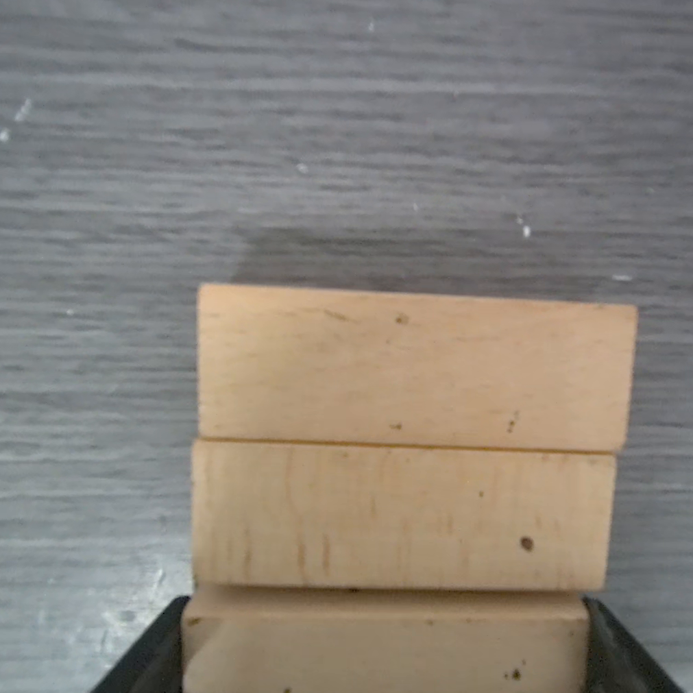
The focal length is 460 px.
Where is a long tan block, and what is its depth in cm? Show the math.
Position in the image: (308, 666)
Endpoints: (185, 665), (585, 665)
Size in pixels = 585 - 185 = 400 px
Real size ≈ 6.3 cm
Depth = focal length × real size / size in pixels = 460 × 6.3 / 400 = 7.2 cm
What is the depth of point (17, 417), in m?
0.091
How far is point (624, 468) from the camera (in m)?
0.095
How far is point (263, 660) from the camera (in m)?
0.069
